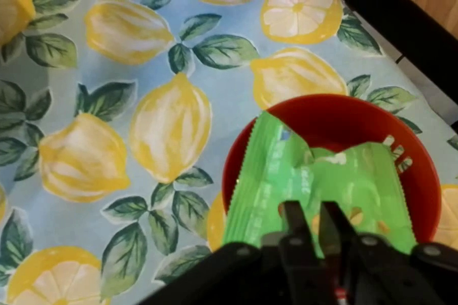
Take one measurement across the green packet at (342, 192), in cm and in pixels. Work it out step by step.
True span ≈ 9.0 cm
Edges: (239, 176), (405, 202)
Apparent span = √((405 - 239)² + (202 - 176)²) = 168 px
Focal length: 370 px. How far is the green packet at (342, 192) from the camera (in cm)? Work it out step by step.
Distance from the camera = focal length · true span / apparent span = 370 · 9.0 / 168 = 19.8 cm
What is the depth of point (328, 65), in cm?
31.7
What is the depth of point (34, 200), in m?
0.291
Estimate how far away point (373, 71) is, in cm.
31.4
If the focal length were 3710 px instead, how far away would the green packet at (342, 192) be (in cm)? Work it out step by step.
Distance from the camera = focal length · true span / apparent span = 3710 · 9.0 / 168 = 198.8 cm
